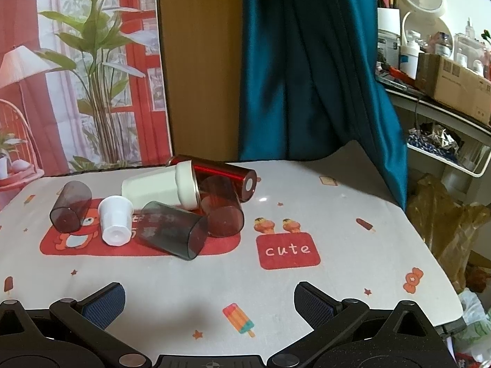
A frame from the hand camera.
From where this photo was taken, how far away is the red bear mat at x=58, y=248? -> 39.0cm
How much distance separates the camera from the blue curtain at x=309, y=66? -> 40.6cm
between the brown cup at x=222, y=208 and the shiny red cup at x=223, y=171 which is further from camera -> The shiny red cup
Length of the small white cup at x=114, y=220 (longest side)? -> 8.0cm
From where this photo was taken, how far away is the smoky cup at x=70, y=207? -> 40.1cm
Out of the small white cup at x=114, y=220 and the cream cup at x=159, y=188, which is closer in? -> The small white cup
